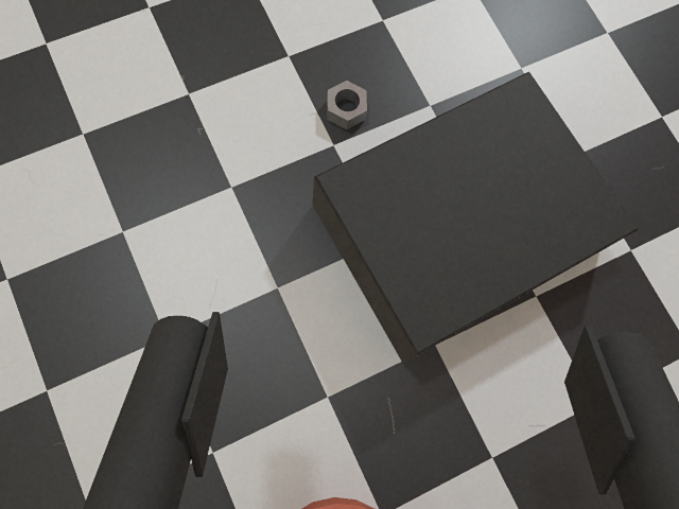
Between the box at (467,213) and pixel (562,33), the nearer to the camera turns out to be the box at (467,213).
The distance from the camera to the nut at (350,94) is 261 millimetres.
The camera is separated from pixel (500,35) by 278 millimetres.
The box at (467,213) and the nut at (350,94) are 77 millimetres apart.
The depth of pixel (134,215) is 246 millimetres.
Pixel (621,12) sits 286 millimetres from the camera.
